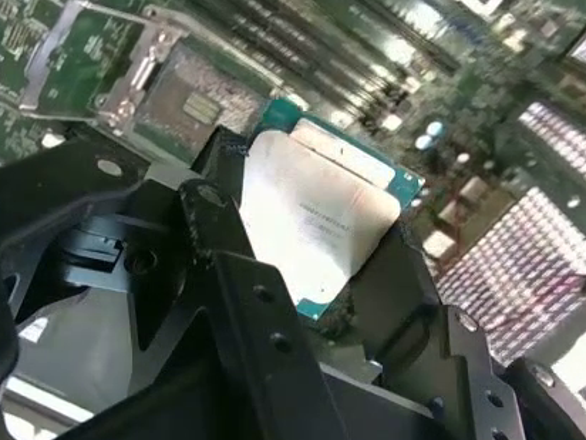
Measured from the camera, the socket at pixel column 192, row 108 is 31.3 cm away.
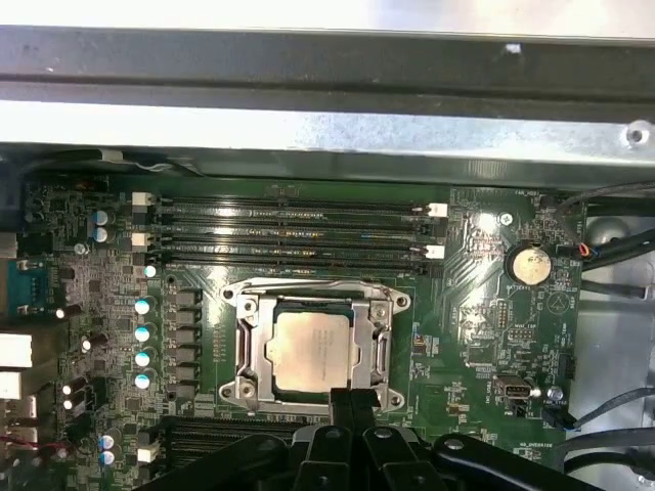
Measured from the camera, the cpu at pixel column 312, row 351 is 21.7 cm away.
